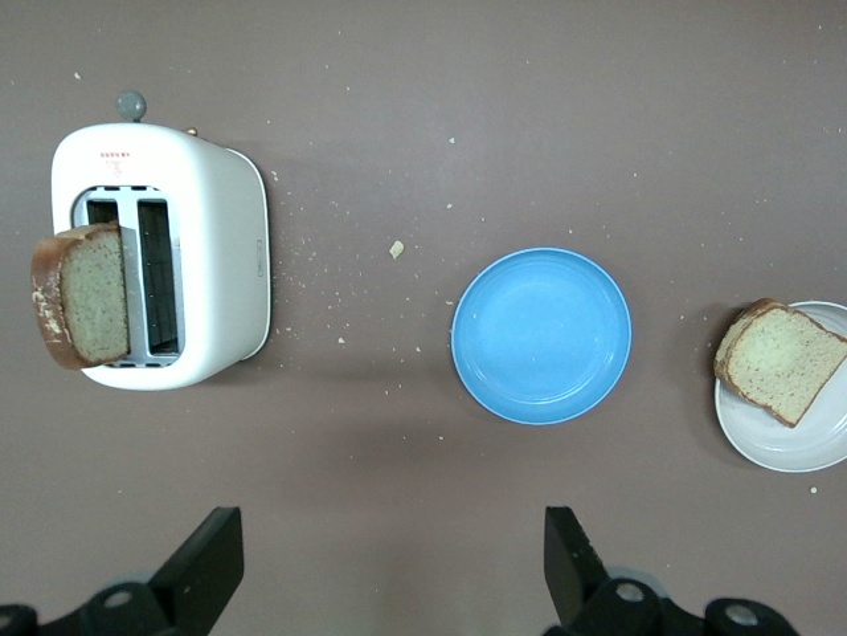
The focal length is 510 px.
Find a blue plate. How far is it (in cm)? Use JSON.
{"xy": [543, 327], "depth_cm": 58.0}
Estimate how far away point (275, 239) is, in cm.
57.2
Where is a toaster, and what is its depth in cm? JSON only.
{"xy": [187, 199], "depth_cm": 41.1}
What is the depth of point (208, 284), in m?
0.426
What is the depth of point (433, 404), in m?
0.600
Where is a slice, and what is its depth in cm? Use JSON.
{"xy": [77, 264], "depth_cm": 36.7}
